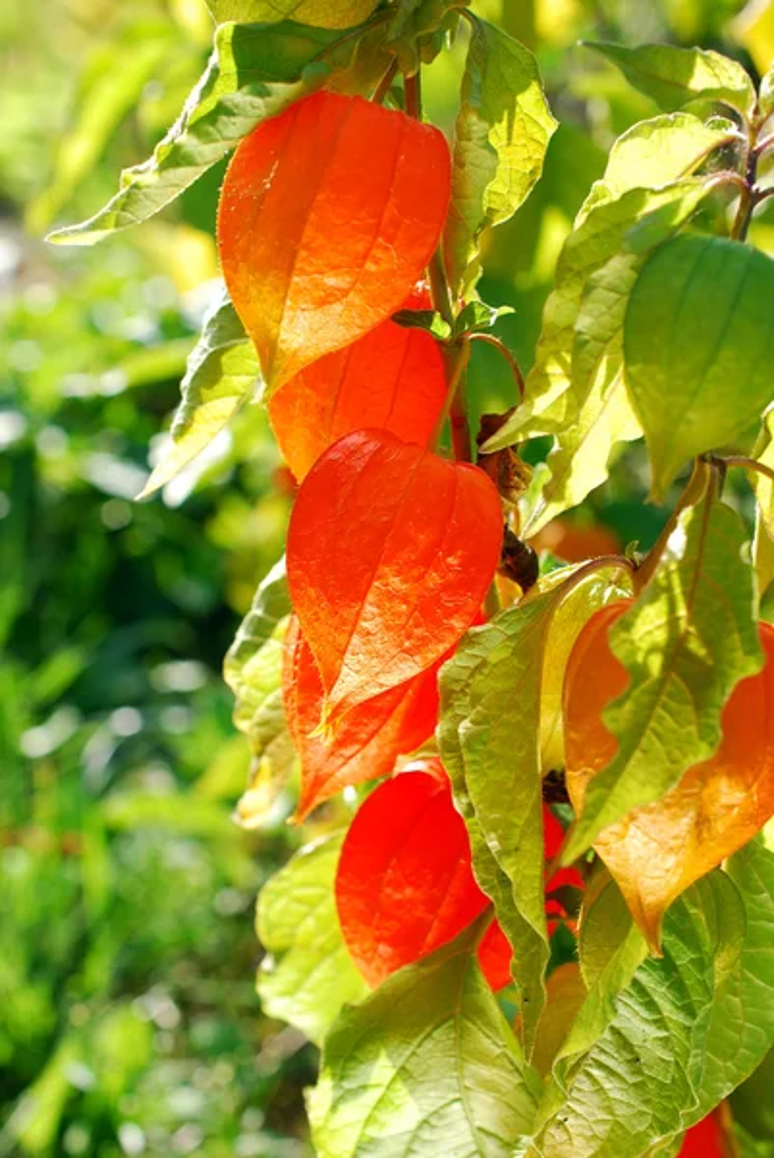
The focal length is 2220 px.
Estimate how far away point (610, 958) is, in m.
0.423
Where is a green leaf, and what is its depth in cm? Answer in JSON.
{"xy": [508, 767], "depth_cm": 41.5}
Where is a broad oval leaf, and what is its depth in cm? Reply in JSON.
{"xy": [668, 668], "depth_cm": 37.8}
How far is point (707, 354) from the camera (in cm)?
37.1
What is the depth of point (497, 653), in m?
0.423
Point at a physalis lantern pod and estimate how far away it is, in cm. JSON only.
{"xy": [327, 226], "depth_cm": 42.4}
